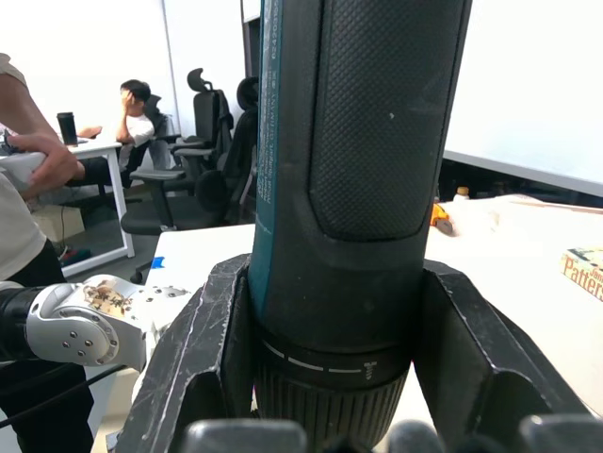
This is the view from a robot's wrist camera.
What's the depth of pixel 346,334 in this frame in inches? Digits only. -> 2.8
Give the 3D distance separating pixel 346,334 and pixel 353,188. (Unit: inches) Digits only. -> 1.1
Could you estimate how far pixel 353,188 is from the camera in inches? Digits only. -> 2.4
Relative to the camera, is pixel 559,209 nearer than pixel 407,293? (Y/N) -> N
